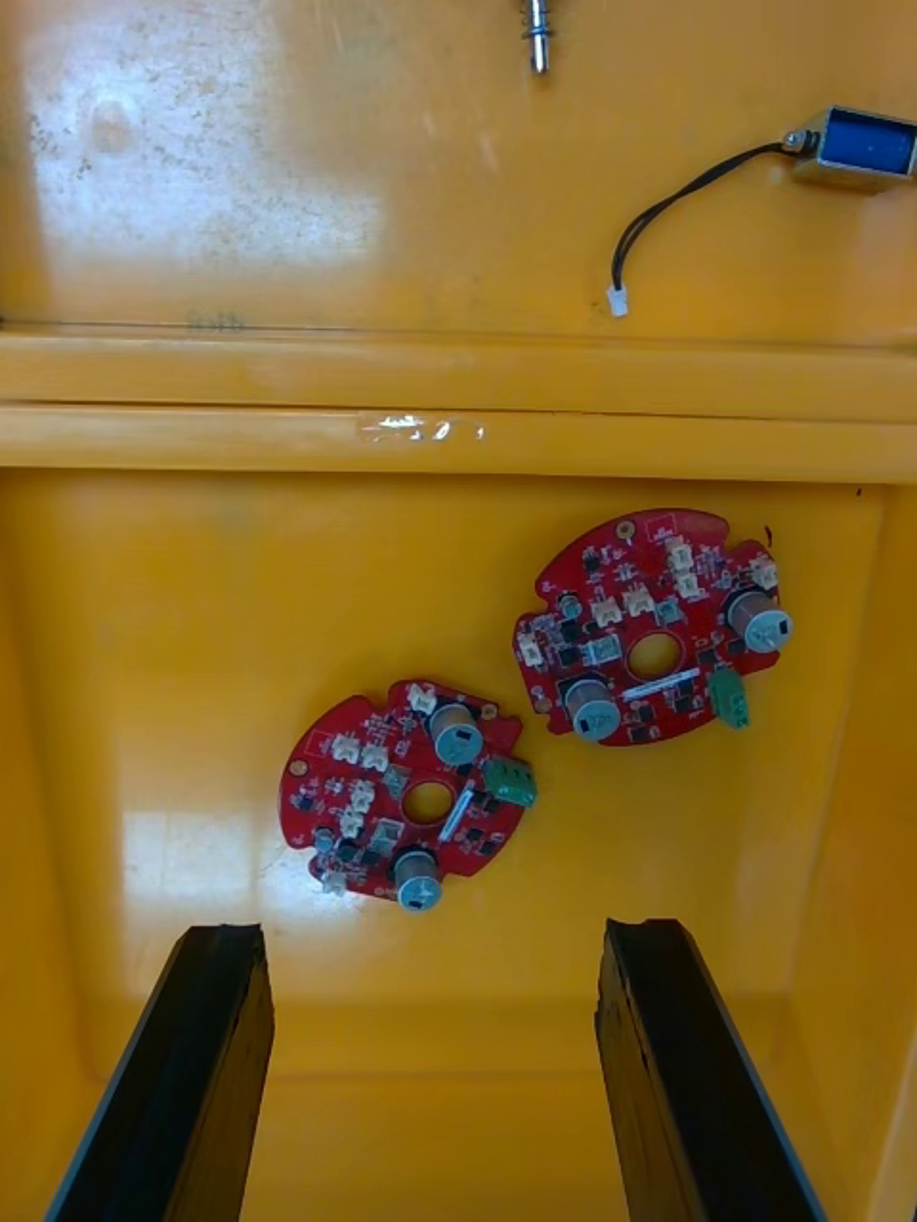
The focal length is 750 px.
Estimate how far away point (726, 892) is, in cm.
30.3
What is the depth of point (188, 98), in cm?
21.6
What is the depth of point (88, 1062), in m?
0.318
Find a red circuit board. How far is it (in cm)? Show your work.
Position in the image: (597, 600)
Endpoints: (516, 631), (728, 625)
Span in pixels = √((728 − 516)² + (631 − 625)²) = 212 px
Physical span ≈ 7.3 cm
Depth = focal length × physical span ÷ span in pixels = 750 × 7.3 ÷ 212 = 25.8 cm
